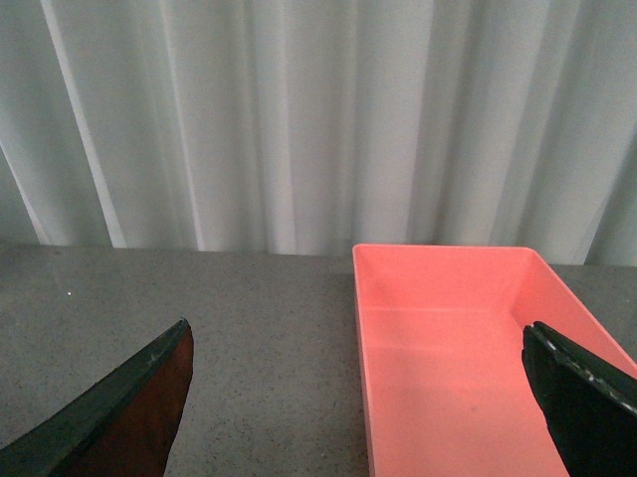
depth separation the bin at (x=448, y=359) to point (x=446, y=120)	12.0 cm
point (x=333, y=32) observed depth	52.9 cm
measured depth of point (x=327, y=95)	57.2 cm
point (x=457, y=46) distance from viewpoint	53.9 cm
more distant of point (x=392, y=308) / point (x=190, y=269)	Point (x=190, y=269)
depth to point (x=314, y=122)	58.6 cm
